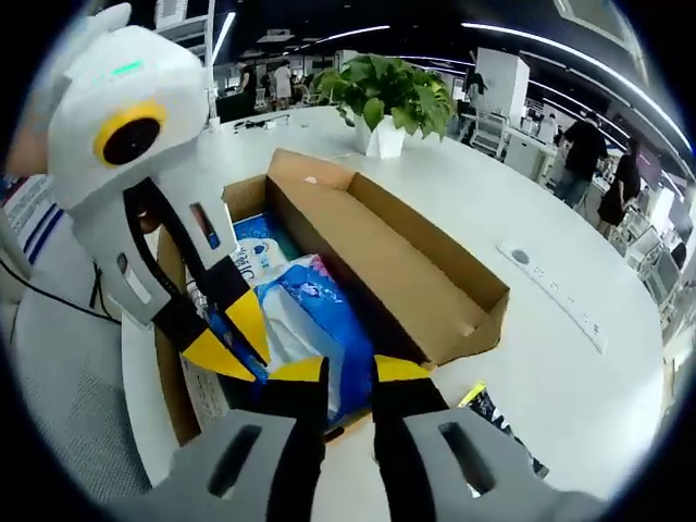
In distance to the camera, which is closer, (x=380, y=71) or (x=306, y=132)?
(x=380, y=71)

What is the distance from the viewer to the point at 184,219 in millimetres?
90

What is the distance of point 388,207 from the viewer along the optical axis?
0.32m

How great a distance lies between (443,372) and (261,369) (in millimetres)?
166

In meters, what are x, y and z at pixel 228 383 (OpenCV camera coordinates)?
(-0.085, 0.090, 0.129)

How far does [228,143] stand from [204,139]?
29.8cm

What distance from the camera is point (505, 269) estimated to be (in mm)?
295

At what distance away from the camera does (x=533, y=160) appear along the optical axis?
1.88 metres

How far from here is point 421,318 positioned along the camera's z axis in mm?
149

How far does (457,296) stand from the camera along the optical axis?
0.22 meters

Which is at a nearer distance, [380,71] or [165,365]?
[165,365]

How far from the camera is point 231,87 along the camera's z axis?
4.06 meters

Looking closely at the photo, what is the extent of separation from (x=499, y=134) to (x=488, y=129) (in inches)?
6.71

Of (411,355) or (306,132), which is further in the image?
(306,132)

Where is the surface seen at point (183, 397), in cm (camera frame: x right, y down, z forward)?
(-11.1, 9.5, 10.2)

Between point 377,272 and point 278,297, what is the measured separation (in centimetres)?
7.8

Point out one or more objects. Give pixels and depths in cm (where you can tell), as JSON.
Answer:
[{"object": "potted plant", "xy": [386, 98], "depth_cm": 43.5}, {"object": "open shoe box", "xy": [435, 272], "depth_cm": 25.5}, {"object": "blue soft pack", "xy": [315, 315], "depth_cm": 14.4}, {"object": "white tabletop", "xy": [566, 359]}]

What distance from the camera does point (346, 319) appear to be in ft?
0.49
